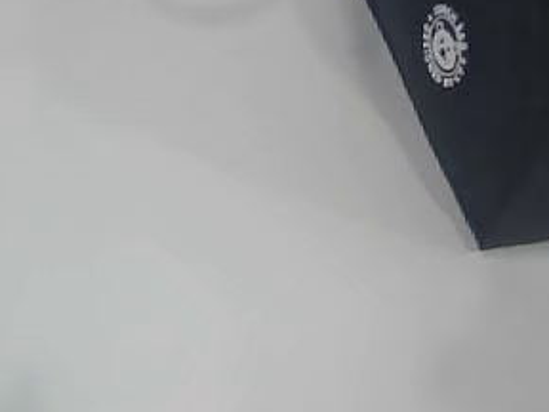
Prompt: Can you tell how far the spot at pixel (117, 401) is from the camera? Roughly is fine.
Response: Roughly 36 cm.

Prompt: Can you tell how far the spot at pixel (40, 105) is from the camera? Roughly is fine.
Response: Roughly 46 cm.

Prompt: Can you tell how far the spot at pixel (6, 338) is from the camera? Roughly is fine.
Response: Roughly 38 cm.

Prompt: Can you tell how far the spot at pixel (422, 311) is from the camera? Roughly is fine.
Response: Roughly 39 cm.

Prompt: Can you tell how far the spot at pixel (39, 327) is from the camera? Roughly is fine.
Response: Roughly 38 cm.

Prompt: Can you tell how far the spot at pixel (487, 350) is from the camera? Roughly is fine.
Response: Roughly 37 cm.

